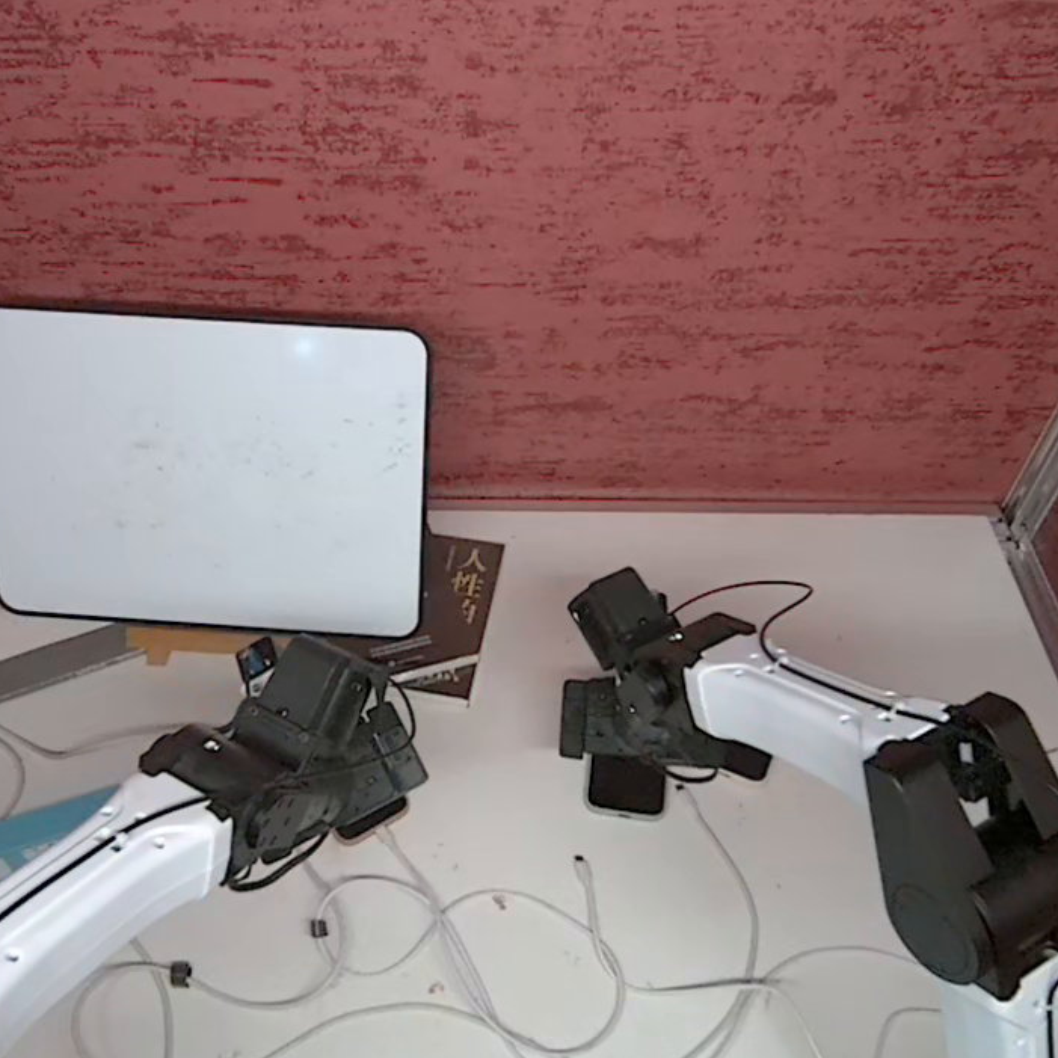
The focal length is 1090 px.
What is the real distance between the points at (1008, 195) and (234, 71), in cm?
68.7
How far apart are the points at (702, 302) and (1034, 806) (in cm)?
64.6
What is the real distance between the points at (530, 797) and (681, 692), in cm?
29.1
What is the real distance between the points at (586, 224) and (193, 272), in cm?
37.1
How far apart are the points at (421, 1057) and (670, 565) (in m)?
0.595
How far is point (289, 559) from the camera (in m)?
1.021
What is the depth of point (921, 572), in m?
1.195
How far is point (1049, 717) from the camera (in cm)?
107.9
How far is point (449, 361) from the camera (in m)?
1.116
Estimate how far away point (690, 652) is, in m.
0.732
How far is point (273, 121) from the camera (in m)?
0.925
